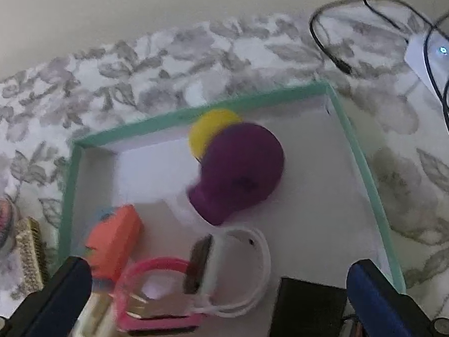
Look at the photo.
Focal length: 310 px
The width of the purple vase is 6.9 cm.
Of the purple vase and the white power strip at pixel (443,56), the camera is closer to the purple vase.
